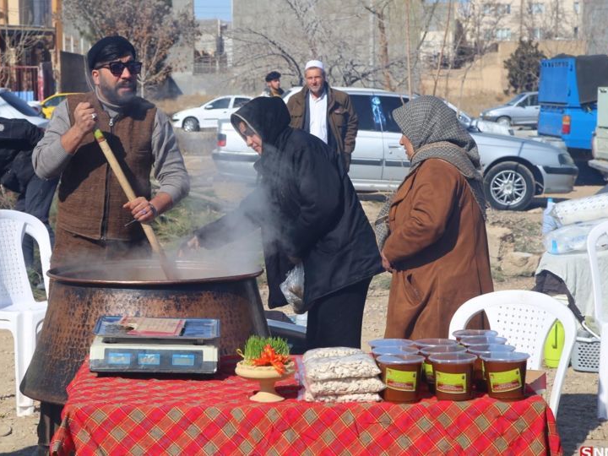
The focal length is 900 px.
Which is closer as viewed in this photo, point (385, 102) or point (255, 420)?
point (255, 420)

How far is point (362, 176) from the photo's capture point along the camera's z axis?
42.0 ft

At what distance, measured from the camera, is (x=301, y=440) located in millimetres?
2709

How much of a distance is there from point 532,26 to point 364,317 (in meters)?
38.6

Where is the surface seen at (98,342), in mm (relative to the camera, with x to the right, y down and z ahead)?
(-671, 374, 2921)

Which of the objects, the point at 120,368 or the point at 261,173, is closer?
the point at 120,368

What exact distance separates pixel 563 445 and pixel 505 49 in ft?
140

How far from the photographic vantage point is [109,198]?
4.12m

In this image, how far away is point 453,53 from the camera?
12.6 meters

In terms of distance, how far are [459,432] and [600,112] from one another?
1253cm

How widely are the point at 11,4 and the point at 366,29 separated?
15.3 meters

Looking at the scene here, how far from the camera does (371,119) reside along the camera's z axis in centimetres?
1274

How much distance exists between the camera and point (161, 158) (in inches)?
168

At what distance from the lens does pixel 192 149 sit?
70.7 ft

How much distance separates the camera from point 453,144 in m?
4.11

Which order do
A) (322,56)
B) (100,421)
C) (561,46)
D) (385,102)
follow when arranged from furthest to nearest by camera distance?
(561,46) → (322,56) → (385,102) → (100,421)

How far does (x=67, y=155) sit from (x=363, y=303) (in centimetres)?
155

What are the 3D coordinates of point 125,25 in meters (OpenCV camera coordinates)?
(-6.47, -7.33, 32.45)

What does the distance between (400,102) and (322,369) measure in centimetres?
1019

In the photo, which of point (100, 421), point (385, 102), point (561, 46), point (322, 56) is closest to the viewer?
point (100, 421)

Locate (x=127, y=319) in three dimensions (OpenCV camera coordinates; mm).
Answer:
(-610, 317, 3103)

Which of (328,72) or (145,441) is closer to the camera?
(145,441)

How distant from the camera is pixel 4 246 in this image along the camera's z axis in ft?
18.6
